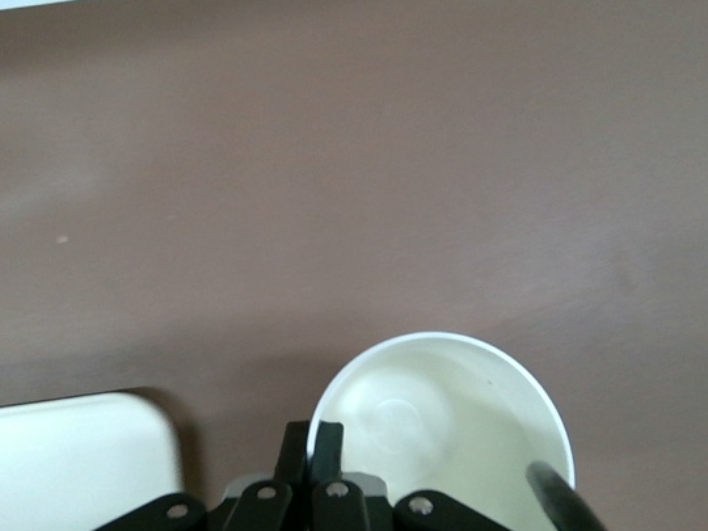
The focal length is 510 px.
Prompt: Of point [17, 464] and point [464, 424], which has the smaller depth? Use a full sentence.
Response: Between point [17, 464] and point [464, 424], the one that comes first in depth is point [464, 424].

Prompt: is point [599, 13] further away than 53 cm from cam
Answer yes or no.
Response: no

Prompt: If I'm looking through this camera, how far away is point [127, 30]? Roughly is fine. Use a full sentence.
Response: Seen from the camera, point [127, 30] lies at a depth of 30 cm.

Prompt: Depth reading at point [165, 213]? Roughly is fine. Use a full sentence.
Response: Point [165, 213] has a depth from the camera of 28 cm.

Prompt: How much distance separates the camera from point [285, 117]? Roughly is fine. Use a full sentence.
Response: The picture puts point [285, 117] at a depth of 29 cm.

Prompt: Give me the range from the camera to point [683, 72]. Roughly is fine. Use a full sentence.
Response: Relative to the camera, point [683, 72] sits at a depth of 28 cm.

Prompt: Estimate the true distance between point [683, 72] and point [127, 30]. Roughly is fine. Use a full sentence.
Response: Taking depth into account, point [683, 72] and point [127, 30] are 32 cm apart.

